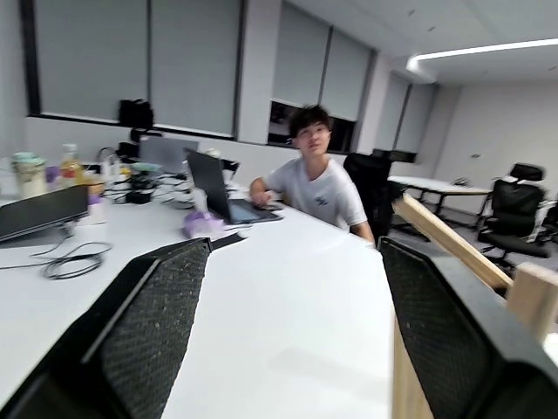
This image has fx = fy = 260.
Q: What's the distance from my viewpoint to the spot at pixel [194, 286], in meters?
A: 0.088 m.
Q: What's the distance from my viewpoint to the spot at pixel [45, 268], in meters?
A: 0.547 m.
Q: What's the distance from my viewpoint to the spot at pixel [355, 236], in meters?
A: 1.023 m.
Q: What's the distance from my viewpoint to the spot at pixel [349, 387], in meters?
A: 0.377 m.
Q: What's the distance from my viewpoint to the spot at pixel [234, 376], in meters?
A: 0.365 m.
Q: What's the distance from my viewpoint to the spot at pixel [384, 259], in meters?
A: 0.096 m.
